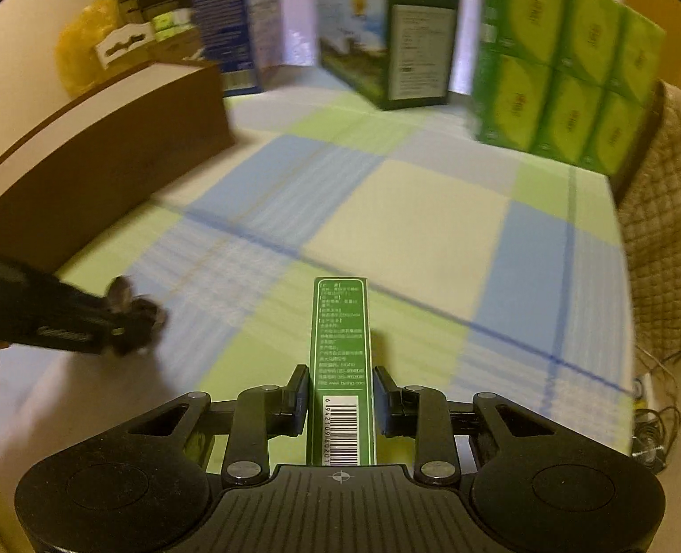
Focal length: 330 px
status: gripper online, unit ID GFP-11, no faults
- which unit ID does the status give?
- GFP-11
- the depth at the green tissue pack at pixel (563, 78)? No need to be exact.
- 11 in
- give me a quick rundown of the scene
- A black gripper is holding a narrow green box with a barcode, above a table with a plaid cloth in blue, green and cream. More boxes and green packs sit towards the back, and a brown open-topped box is on the left. Another dark gripper-like part reaches in from the left, and there are some cables at the right edge.
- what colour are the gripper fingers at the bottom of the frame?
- black
